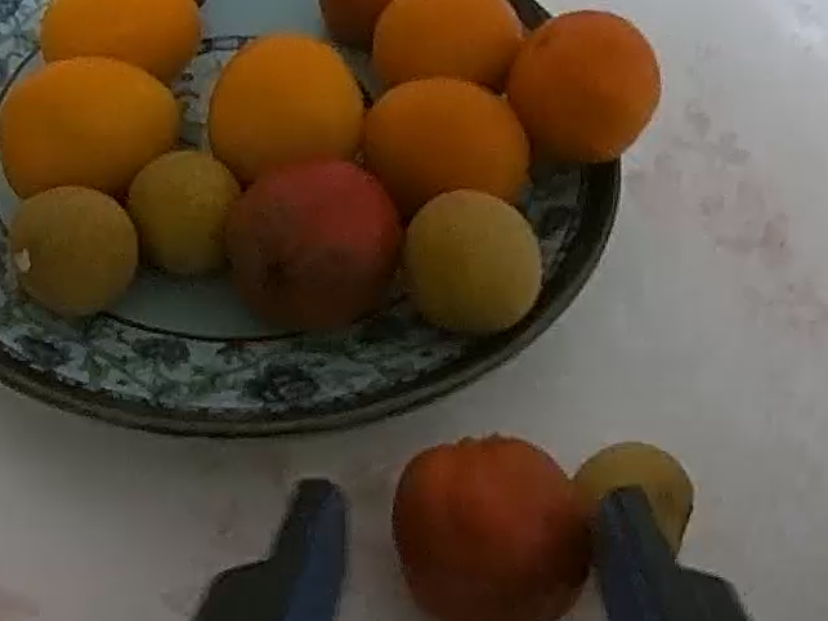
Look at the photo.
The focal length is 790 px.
### Would a 7cm slot accommodate the red fruit near (x=314, y=237) widthwise?
Yes.

### Checking: how far is the red fruit near (x=314, y=237) from the blue-patterned plate near (x=178, y=358)? Measure in centimeters. Just the number.
3.5

